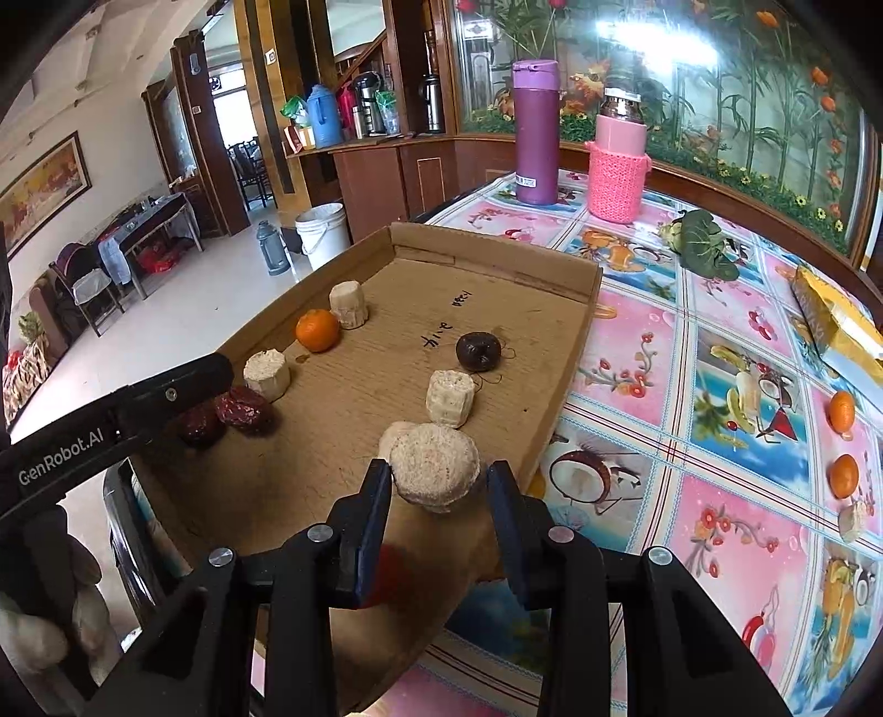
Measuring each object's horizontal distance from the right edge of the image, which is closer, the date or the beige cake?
the beige cake

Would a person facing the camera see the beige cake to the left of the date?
yes

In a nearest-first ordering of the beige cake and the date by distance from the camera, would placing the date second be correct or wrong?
correct

